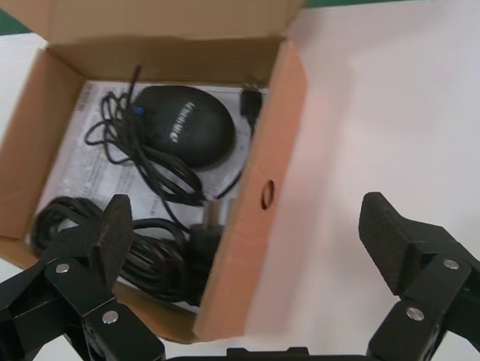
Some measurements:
[request] What is the camera-relative position of the black mouse, in m, with the axes x right, y down, z forward?
[reply] (-0.024, -0.035, 0.234)
